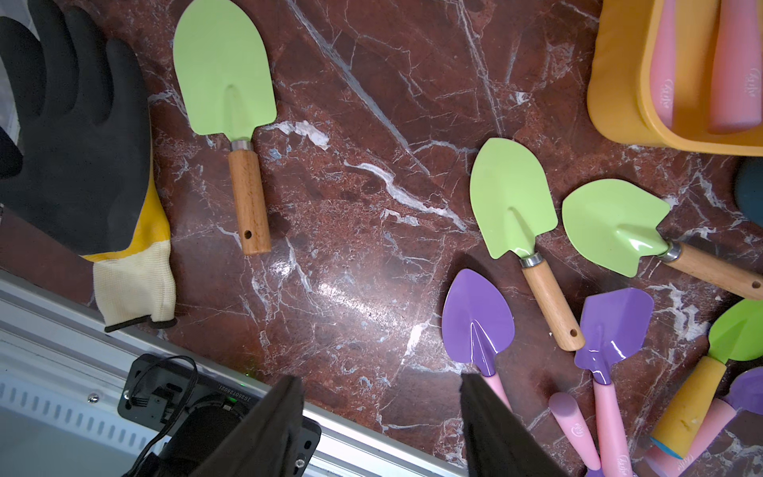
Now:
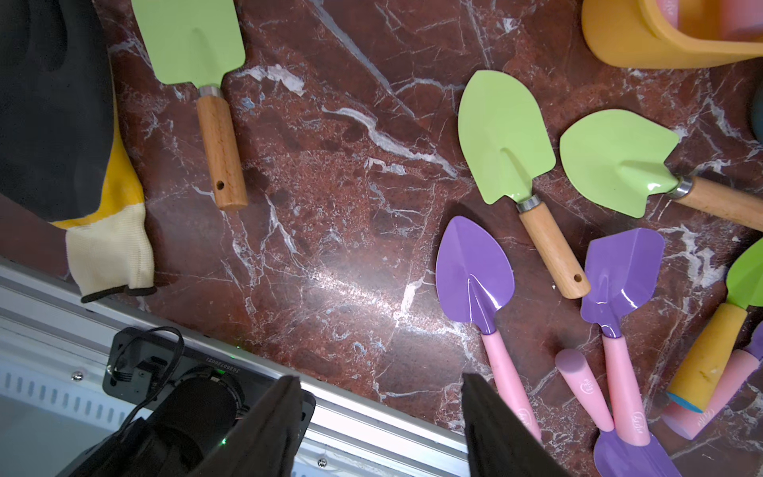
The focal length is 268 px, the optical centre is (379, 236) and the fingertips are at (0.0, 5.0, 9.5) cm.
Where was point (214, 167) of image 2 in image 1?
[243, 216]
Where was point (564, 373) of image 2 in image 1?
[556, 416]
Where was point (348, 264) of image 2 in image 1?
[360, 304]
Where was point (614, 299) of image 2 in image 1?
[605, 348]
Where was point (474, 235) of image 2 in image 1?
[479, 286]
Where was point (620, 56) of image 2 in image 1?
[620, 136]
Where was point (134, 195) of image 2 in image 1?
[161, 233]
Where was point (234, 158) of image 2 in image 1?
[261, 209]
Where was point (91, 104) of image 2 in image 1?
[132, 156]
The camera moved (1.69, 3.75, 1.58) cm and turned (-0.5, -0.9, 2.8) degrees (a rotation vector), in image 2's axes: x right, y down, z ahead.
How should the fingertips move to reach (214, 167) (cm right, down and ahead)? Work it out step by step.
Match in image 1: (243, 216)
Lens distortion: small
Corrected for the turn = (243, 216) rotated by (0.5, 0.9, -2.8) degrees = (247, 220)
Disparity in y = 220 - 167 = 53 px
Pixels from centre = 220 - 236 = -16 px
Depth = (focal length * move down - pixels from centre * move ahead) / disparity = (268 * 3.75 - (-16) * 1.58) / 53 = (1005 - (-25.28)) / 53 = 1030.28 / 53 = 19.4 cm
Right of the camera ≈ -12.0 cm
Down from the camera ≈ -4.8 cm
From the fingertips = (right, down, depth) - fingertips = (-12.0, -4.8, 19.4) - (0.0, 5.0, 9.5) = (-12.0, -9.8, 9.9) cm
Between the fingers? no
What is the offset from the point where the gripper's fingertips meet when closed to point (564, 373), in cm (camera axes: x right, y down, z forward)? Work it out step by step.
Match in image 1: (556, 416)
Lens distortion: small, but non-square pixels can throw off triangulation
Estimated depth ≈ 25.1 cm
Right of the camera ≈ 17.4 cm
Down from the camera ≈ 12.1 cm
From the fingertips = (right, down, depth) - fingertips = (17.4, 12.1, 25.1) - (0.0, 5.0, 9.5) = (17.4, 7.1, 15.6) cm
Between the fingers? no
